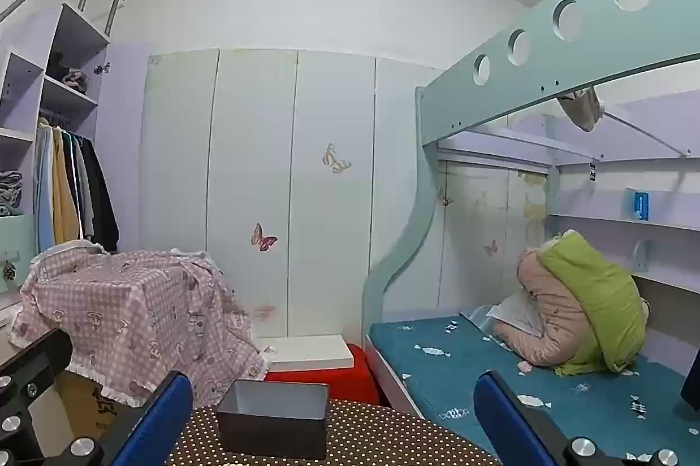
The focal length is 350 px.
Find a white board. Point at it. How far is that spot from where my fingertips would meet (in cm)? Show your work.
Where the fingertips would meet: pixel (335, 371), depth ≈ 12.9 cm
White board: pixel (335, 87), depth ≈ 154.1 cm
Forward = object depth - fingertip depth = 154.1 - 12.9 = 141.2 cm
Right of the fingertips ≈ 0.9 cm
Down from the fingertips ≈ -96.3 cm
Distance = √(forward² + right² + down²) = √(141.2² + 0.9² + (-96.3)²) = 170.9 cm
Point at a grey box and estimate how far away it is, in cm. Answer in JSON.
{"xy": [263, 418], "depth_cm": 40.1}
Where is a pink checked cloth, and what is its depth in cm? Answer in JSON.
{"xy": [140, 316], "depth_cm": 85.1}
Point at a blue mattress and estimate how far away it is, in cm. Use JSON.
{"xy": [592, 405], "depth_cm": 87.2}
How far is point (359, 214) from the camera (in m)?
1.677
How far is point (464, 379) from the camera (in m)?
1.173
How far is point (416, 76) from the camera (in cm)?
158.6
